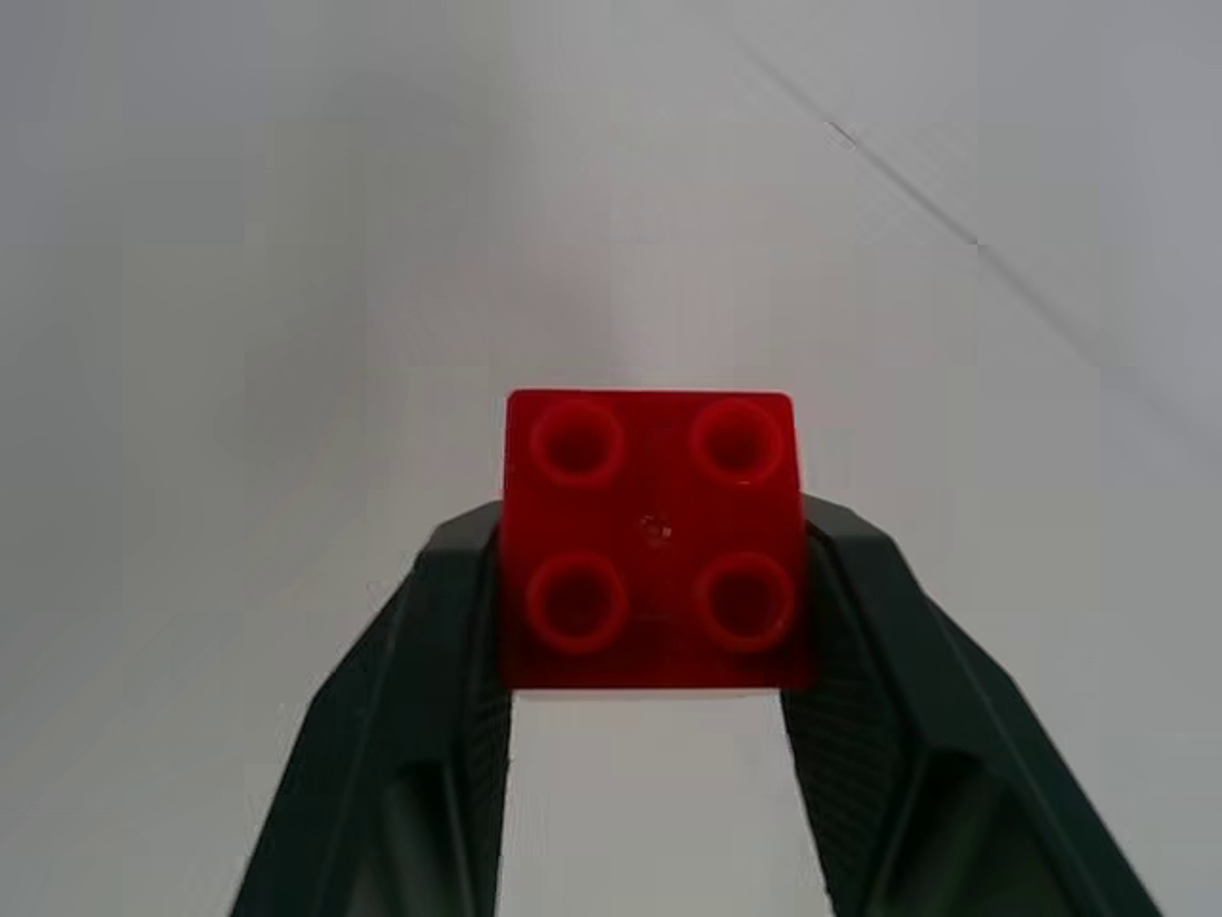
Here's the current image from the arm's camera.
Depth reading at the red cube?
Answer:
3.0 inches.
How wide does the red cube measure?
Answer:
1.2 inches.
